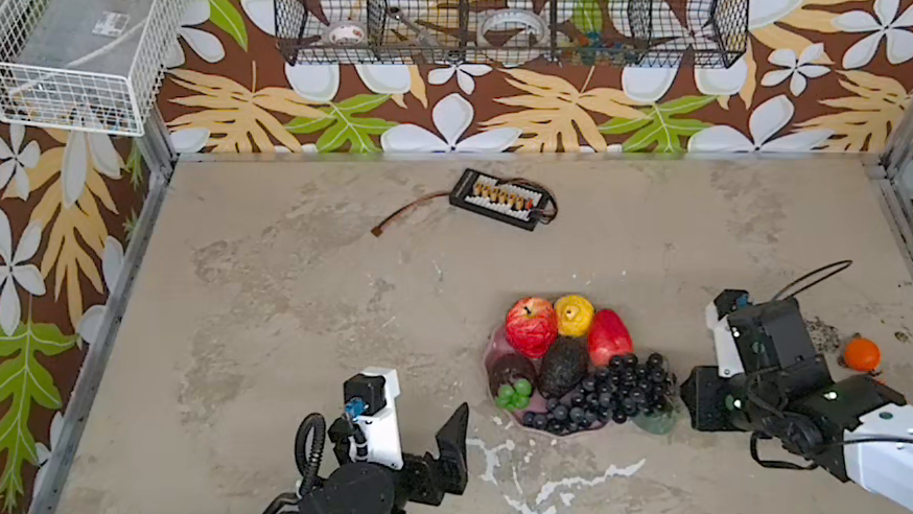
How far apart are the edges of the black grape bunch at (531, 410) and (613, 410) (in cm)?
10.0
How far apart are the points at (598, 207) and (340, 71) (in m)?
0.438
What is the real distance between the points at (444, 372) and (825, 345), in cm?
50.7
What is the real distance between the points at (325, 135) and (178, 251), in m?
0.291
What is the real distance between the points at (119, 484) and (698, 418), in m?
0.669
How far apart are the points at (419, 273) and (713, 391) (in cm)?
45.9
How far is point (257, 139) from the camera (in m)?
1.241
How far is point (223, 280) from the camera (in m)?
1.081
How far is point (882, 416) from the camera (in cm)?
60.0
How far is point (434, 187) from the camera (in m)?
1.193
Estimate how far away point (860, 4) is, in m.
1.043
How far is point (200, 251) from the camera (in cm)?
110.7
